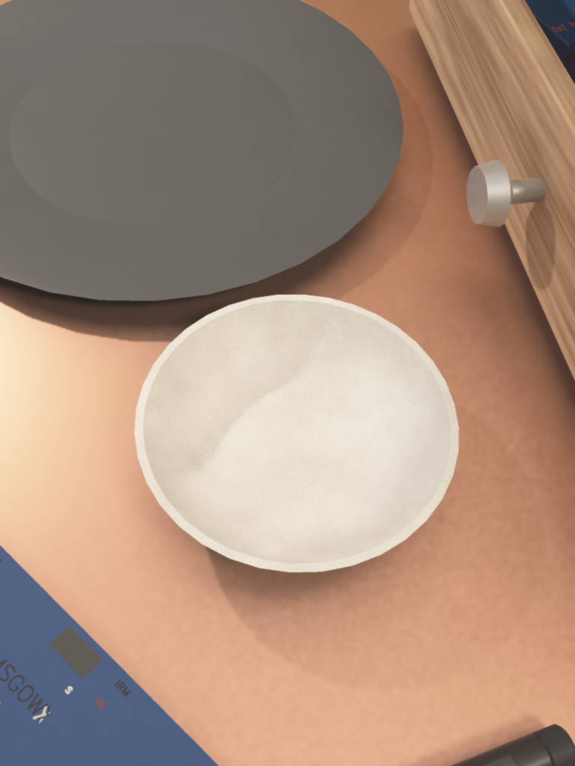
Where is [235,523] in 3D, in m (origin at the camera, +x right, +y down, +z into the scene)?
(-0.019, 0.051, 0.293)

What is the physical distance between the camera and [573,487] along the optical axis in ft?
1.04

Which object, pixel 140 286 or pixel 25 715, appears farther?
pixel 140 286

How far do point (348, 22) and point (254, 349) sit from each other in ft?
0.86

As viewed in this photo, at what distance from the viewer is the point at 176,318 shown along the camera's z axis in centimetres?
35.5

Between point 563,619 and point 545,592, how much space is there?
0.035 ft

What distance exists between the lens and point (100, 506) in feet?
0.99

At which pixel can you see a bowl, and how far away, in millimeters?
[296,433], 320 millimeters

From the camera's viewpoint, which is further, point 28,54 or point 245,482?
point 28,54

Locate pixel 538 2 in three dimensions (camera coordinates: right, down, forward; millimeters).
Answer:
(129, -196, 416)

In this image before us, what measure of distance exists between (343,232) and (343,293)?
0.093 ft

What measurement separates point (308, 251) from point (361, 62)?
14.7 cm

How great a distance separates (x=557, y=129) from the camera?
32.3cm

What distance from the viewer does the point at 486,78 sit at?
1.262 feet

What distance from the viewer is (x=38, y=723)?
0.25 m

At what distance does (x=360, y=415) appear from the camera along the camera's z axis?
12.83 inches

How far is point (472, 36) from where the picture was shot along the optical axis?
394 mm

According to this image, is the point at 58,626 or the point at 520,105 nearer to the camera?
the point at 58,626
